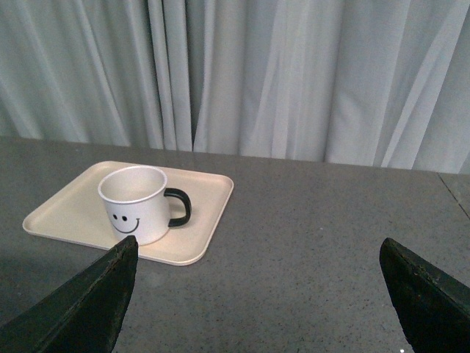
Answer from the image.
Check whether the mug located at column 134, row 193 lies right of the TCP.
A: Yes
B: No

B

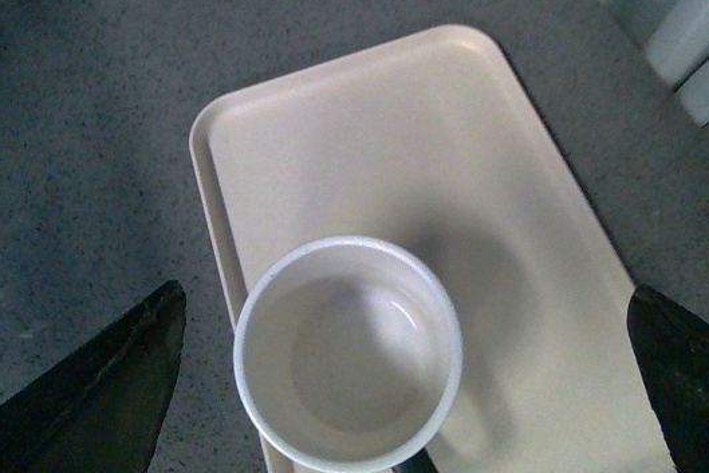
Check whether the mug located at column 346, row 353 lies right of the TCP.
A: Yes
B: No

B

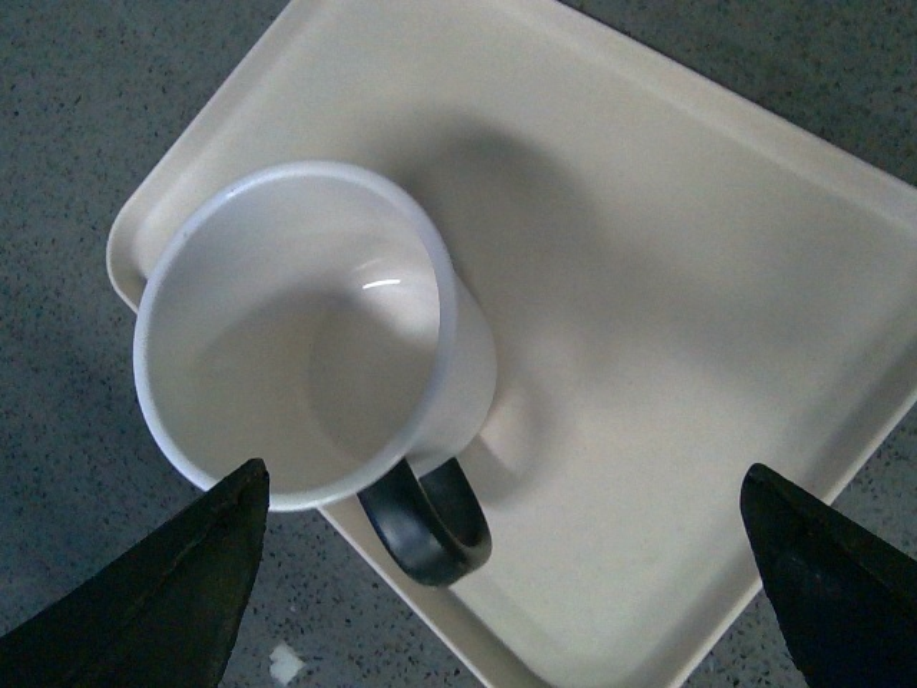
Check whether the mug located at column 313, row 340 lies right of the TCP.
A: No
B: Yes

A

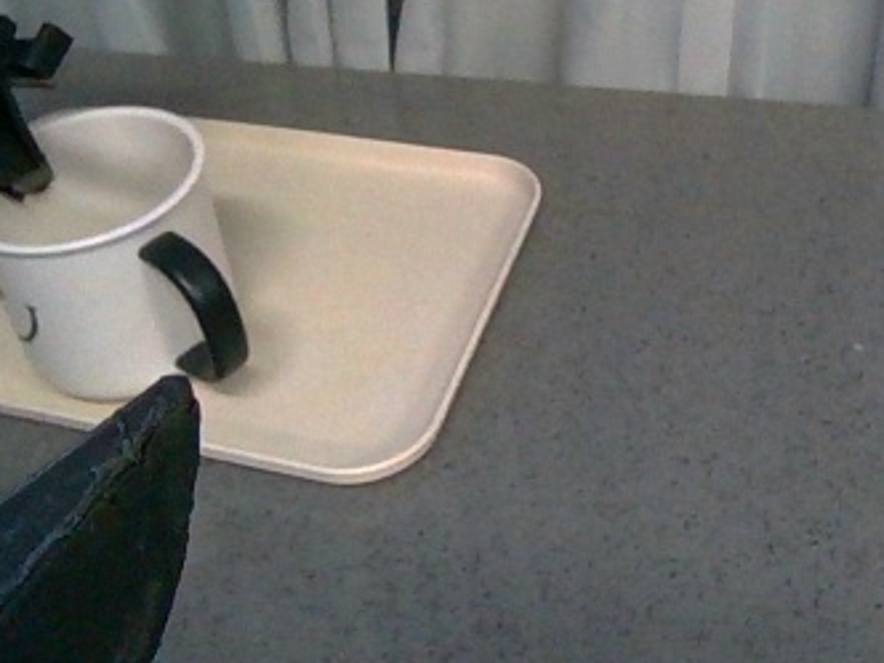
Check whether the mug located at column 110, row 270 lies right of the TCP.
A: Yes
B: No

B

